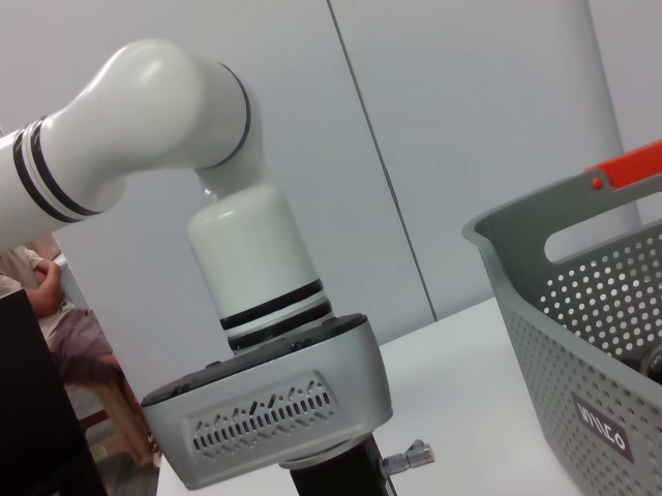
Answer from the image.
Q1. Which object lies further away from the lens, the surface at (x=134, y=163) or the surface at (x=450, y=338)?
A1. The surface at (x=450, y=338)

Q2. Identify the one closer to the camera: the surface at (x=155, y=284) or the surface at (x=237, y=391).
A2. The surface at (x=237, y=391)

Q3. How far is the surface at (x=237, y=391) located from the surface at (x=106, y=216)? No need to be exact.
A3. 49 centimeters

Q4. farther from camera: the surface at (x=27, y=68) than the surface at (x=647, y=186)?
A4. Yes

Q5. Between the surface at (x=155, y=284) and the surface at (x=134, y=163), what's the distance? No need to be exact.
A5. 45 centimeters

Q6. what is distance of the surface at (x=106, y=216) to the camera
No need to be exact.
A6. 73 centimeters

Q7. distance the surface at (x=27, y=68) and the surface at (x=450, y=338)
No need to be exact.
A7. 56 centimeters

